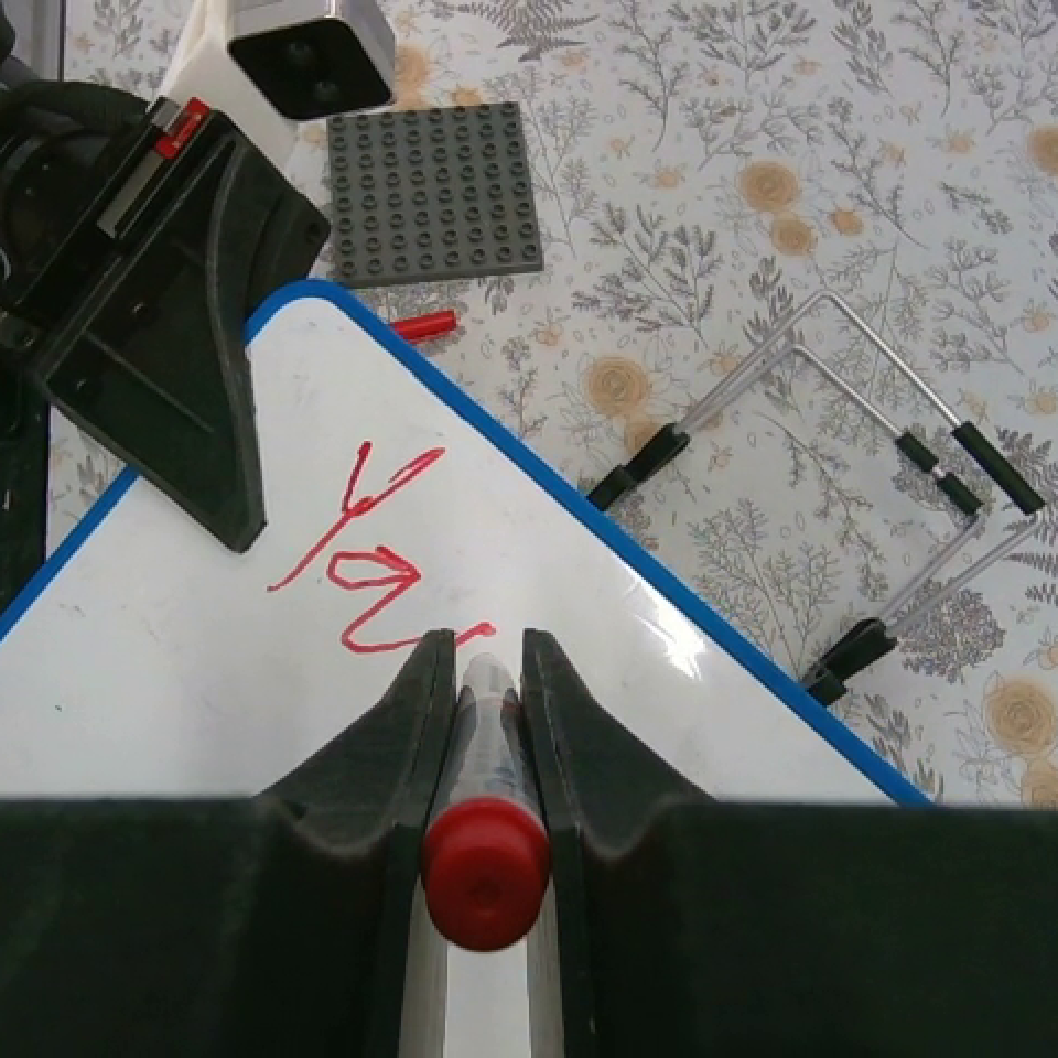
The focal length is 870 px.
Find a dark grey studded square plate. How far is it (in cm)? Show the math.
Pixel: (435, 199)
Edge pixels: (334, 204), (529, 185)
Size in the image = √((529 - 334)² + (204 - 185)²) = 196 px
Real size ≈ 12.5 cm
Depth = focal length × real size / size in the image = 870 × 12.5 / 196 = 55.5 cm
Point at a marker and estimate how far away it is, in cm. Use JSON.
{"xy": [488, 838], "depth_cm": 7.2}
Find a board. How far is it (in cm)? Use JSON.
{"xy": [164, 662], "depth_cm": 26.0}
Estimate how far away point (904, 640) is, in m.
0.47
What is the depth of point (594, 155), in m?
0.57
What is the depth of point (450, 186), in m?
0.55
